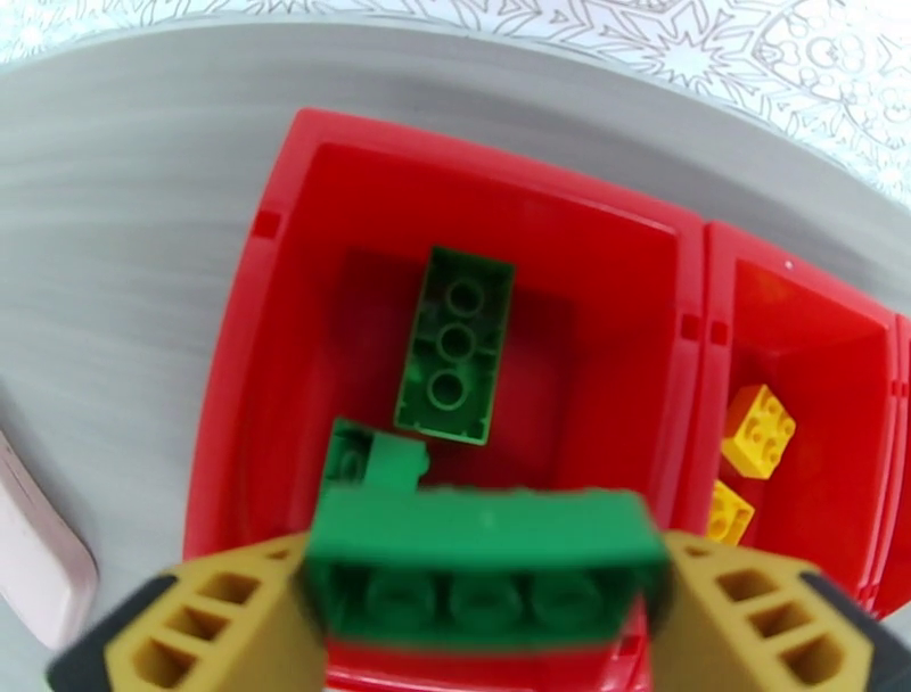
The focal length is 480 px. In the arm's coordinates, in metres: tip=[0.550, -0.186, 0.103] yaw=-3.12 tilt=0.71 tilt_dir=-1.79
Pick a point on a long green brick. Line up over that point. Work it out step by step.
Long green brick: at (484, 544)
Where the gripper would land: (487, 565)
Gap right in the picture ≈ -0.005 m
Gap up in the picture ≈ 0.010 m
Picture right, in the arm's axes = (cos(yaw), sin(yaw)) = (cos(-3.12), sin(-3.12)) = (-1.000, -0.022)
Picture up, in the arm's axes = (-sin(yaw), cos(yaw)) = (0.022, -1.000)
Move = gap right × picture right + gap up × picture up = -0.005 × (-1.000, -0.022) + 0.010 × (0.022, -1.000) = (0.005, -0.010) m
Goal = tip + move = (0.550, -0.186) + (0.005, -0.010) = (0.555, -0.196) m
Length of the move = √(0.005² + (-0.010)²) = 0.011 m
Lined up already (within 0.02 m)? 0.011 < 0.02, so yes
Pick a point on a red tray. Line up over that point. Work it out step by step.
Red tray: at (279, 239)
Where the gripper would land: (487, 565)
Gap right in the picture ≈ -0.047 m
Gap up in the picture ≈ 0.072 m
Picture right, in the arm's axes = (cos(yaw), sin(yaw)) = (cos(-3.12), sin(-3.12)) = (-1.000, -0.022)
Picture up, in the arm's axes = (-sin(yaw), cos(yaw)) = (0.022, -1.000)
Move = gap right × picture right + gap up × picture up = -0.047 × (-1.000, -0.022) + 0.072 × (0.022, -1.000) = (0.049, -0.071) m
Goal = tip + move = (0.550, -0.186) + (0.049, -0.071) = (0.599, -0.257) m
Length of the move = √(0.049² + (-0.071)²) = 0.086 m
Lined up already (within 0.02 m)? 0.086 ≥ 0.02, so no
